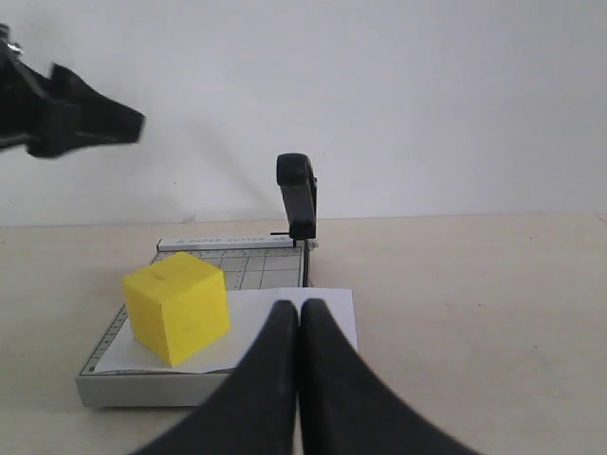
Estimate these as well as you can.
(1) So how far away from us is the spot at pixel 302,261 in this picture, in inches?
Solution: 20.5 in
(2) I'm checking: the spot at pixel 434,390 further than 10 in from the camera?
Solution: yes
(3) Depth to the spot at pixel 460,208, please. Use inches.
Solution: 26.8 in
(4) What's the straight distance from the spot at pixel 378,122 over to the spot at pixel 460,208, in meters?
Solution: 0.177 m
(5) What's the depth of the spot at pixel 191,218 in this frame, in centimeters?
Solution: 72.2 cm
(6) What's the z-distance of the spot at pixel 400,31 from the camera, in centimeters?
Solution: 58.2 cm
